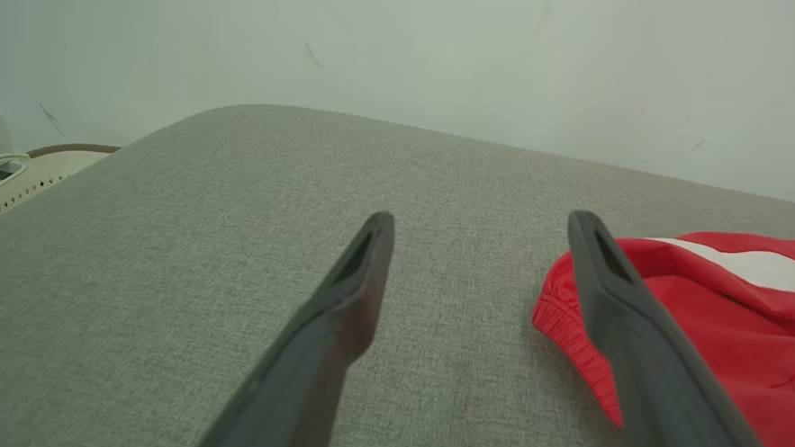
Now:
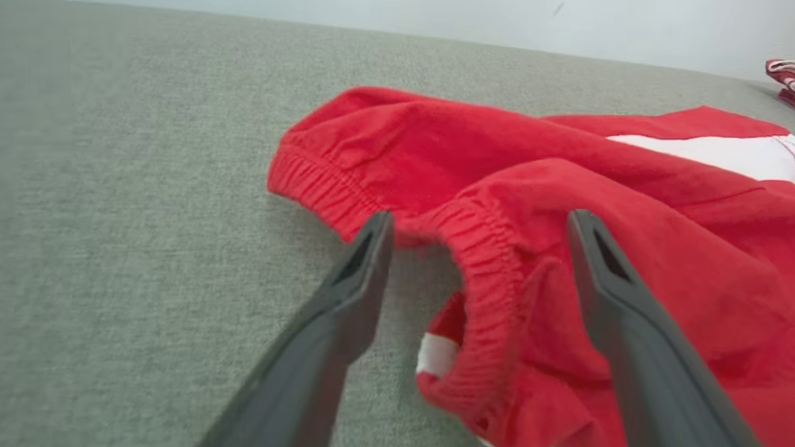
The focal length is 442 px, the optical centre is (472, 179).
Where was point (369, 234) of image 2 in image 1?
on the gripper
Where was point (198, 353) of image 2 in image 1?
[465, 329]
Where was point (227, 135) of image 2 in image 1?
[468, 212]
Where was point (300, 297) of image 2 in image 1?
[518, 313]
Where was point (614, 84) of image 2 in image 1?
[746, 212]
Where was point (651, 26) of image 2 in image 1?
[790, 165]
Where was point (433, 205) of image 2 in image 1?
hidden
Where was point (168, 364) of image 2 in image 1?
[450, 331]
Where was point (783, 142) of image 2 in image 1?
out of view
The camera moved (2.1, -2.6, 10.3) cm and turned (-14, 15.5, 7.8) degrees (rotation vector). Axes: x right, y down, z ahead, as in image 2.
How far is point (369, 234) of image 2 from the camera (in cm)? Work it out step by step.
Match in image 1: it moves with the camera, so can't triangulate
Depth by eye ≈ 9.8 cm
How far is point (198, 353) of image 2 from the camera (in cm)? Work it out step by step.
Match in image 1: (465, 329)
Lens distortion: small
Corrected for the turn = (465, 329) rotated by (14, -15.5, -7.8) degrees = (358, 226)
Shift in x = 358 - 198 = 160 px
Pixels from centre = 358 - 472 = -114 px
Depth = (focal length × move right - pixels from centre × move ahead) / shift = (442 × 2.1 - (-114) × 10.3) / 160 = (928.2 - (-1174.2)) / 160 = 2102.4 / 160 = 13.1 cm
